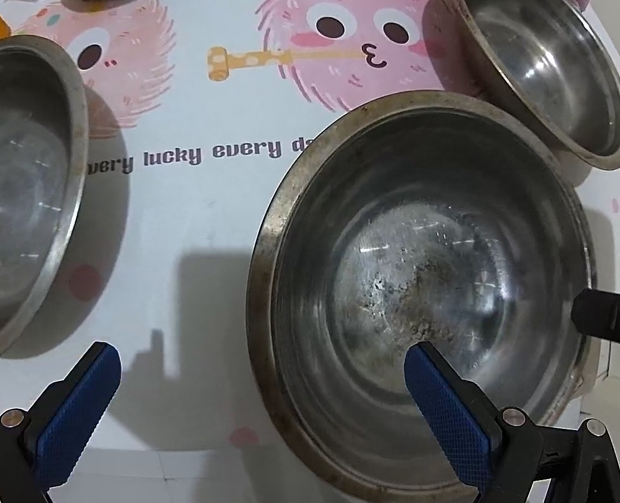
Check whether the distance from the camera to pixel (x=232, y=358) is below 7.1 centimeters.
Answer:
No
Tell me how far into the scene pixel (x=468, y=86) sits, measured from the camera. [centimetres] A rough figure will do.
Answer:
About 19 centimeters
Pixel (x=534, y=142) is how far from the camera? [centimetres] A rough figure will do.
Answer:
About 13 centimeters
